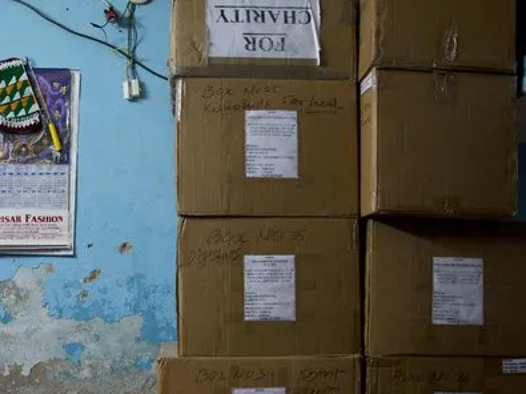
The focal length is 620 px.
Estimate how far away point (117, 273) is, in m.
2.22
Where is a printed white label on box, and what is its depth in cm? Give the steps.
Location: (263, 25)
Endpoints: (207, 21), (318, 28)
Span in the image = sqrt((318 - 207)**2 + (28 - 21)**2) = 111 px
Actual span ~ 29.8 cm
Distance = focal length * actual span / span in the image = 620 * 29.8 / 111 = 166.5 cm
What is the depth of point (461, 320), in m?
1.59
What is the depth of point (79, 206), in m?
2.21
